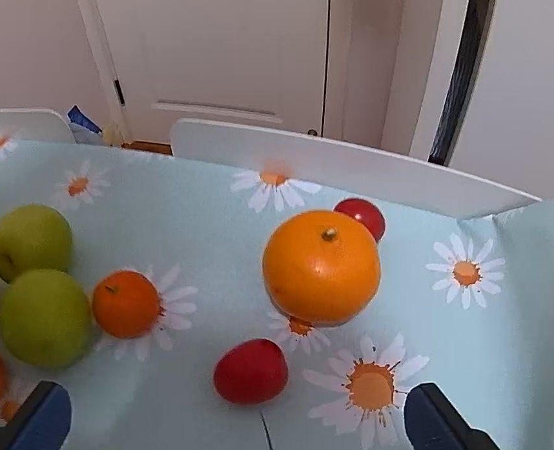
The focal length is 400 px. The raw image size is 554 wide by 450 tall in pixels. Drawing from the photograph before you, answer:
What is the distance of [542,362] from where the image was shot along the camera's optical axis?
0.532 ft

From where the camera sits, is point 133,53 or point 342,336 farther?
point 133,53

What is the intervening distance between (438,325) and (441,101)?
17.2 cm

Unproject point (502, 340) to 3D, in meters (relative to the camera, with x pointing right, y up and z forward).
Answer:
(0.132, -0.062, 0.196)

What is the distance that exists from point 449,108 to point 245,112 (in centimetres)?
108.8

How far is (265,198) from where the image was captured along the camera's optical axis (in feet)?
0.881

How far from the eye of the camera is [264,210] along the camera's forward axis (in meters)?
0.263

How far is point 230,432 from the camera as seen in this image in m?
0.170

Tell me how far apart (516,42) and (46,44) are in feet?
4.112

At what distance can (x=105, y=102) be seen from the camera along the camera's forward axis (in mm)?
1376

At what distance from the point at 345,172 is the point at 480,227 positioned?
10.0 centimetres

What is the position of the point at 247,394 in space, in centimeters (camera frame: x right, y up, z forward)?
(-1.2, -7.6, 16.7)

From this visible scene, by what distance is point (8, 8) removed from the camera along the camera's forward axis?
807mm

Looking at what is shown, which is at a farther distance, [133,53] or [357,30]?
[133,53]

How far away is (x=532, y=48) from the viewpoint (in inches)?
8.63

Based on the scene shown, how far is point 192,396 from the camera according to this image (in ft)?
0.595

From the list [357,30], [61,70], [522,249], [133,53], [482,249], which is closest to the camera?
[522,249]

